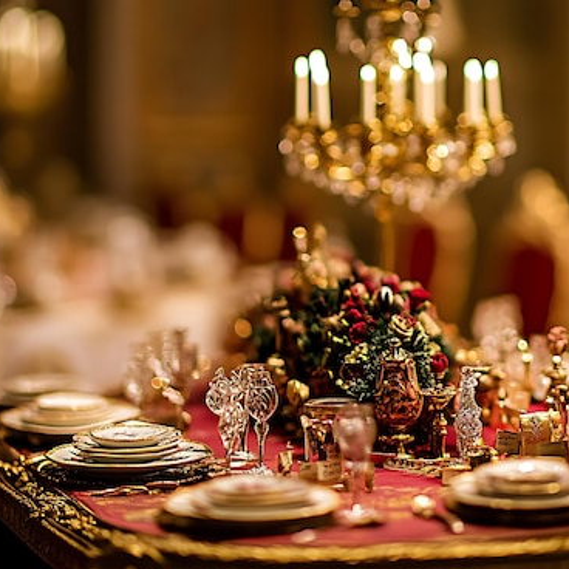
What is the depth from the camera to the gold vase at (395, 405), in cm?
292.6
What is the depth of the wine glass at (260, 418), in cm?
284.4
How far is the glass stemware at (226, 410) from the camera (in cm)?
285.5
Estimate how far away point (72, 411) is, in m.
3.258
